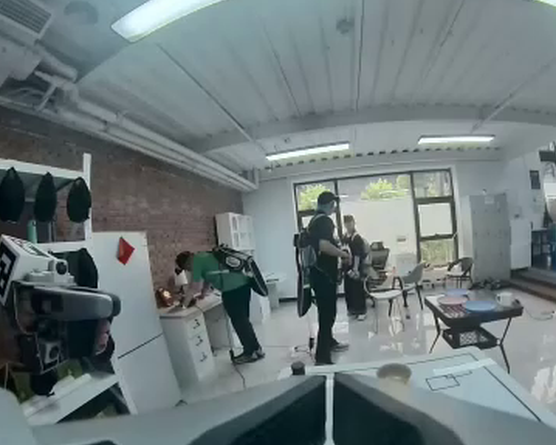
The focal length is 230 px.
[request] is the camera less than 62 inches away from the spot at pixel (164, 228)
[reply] nope
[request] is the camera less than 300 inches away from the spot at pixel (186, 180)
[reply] yep
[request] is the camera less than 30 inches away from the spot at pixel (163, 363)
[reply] nope
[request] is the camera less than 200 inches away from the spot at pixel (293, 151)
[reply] yep
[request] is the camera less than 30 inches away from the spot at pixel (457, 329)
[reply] nope
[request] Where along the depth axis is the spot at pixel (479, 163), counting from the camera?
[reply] approximately 3721 millimetres
